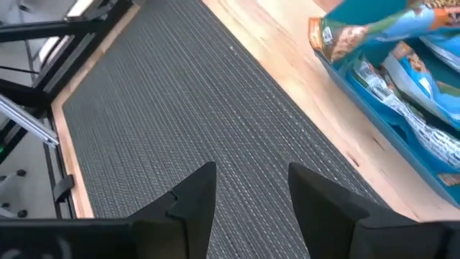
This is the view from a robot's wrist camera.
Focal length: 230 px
up/down move to align with the teal bin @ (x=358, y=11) (tool frame) - 8 cm up
side shift to align with the teal bin - 10 cm right
TCP to the teal bin along tool axis - 12 cm
